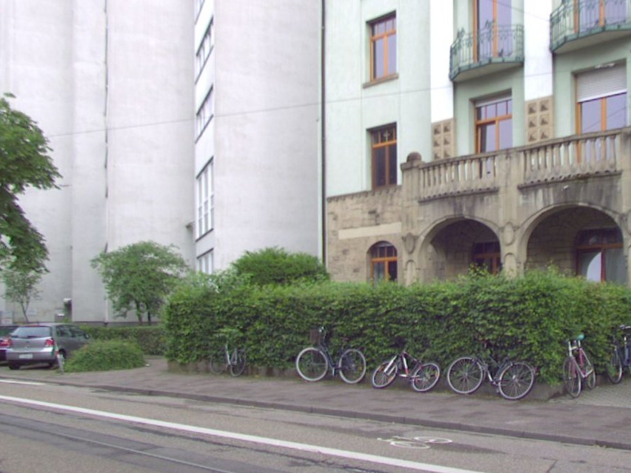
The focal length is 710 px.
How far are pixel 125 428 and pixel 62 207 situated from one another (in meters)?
39.4

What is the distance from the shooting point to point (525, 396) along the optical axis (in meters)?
11.6

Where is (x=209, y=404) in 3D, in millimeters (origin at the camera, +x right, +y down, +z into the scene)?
(-1981, 3089, 13502)

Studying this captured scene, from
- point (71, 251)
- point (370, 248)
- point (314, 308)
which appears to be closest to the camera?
point (314, 308)

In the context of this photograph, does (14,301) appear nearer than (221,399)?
No

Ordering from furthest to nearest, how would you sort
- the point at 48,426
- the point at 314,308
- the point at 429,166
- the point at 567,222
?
1. the point at 429,166
2. the point at 567,222
3. the point at 314,308
4. the point at 48,426

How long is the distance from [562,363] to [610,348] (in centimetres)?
197

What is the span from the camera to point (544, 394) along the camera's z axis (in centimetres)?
1137

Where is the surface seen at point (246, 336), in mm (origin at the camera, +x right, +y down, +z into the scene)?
(-1618, 2351, 17304)

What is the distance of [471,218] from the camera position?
17438 mm

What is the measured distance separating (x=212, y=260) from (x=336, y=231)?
23.9ft

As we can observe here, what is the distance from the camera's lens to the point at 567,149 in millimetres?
17575

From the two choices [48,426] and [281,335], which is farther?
[281,335]

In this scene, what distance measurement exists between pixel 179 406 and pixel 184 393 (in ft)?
5.72

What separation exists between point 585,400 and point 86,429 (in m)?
7.67

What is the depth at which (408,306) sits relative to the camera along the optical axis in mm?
13709

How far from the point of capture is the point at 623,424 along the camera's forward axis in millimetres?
9110

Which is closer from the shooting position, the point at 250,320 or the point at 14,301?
the point at 250,320

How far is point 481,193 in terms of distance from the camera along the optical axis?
17.3 meters

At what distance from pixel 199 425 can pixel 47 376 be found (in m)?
12.5

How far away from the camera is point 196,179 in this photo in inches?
1369

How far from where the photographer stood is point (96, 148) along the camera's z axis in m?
40.6

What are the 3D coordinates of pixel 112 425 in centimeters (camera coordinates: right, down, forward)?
(-292, 268, 1050)
